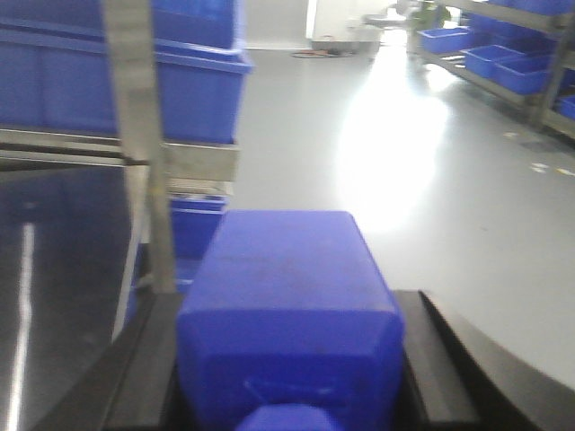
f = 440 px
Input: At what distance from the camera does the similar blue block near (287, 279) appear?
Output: 92 mm
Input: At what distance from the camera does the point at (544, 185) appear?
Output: 2220 mm
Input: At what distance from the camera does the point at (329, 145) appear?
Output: 2560 mm
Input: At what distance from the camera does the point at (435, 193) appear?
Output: 2127 mm
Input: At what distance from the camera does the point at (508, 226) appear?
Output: 1914 mm
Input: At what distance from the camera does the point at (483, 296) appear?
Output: 1541 mm
